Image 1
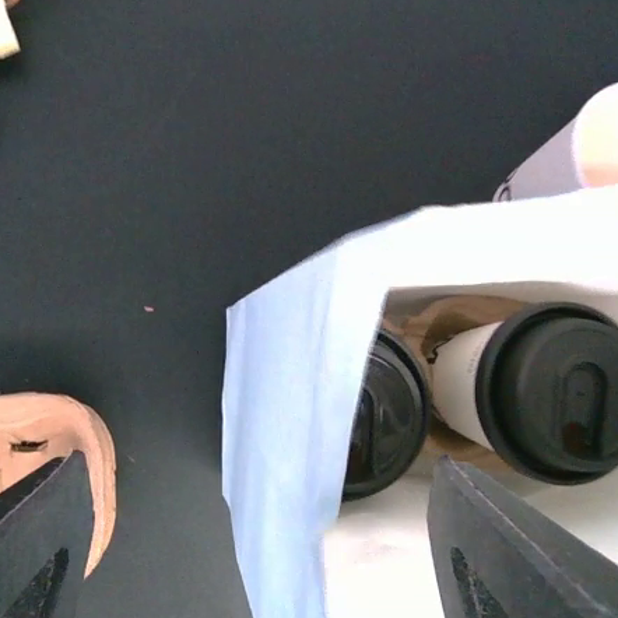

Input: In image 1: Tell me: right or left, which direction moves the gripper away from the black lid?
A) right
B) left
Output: B)
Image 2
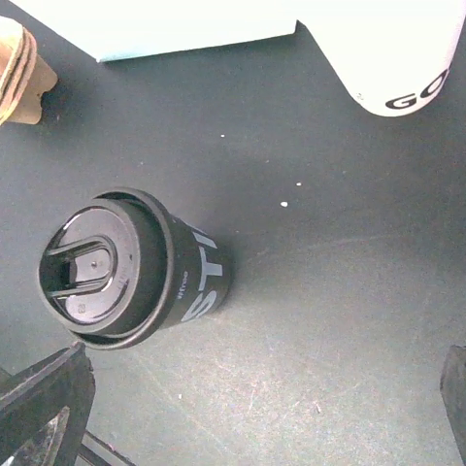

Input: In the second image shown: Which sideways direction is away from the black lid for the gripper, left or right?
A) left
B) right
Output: B)
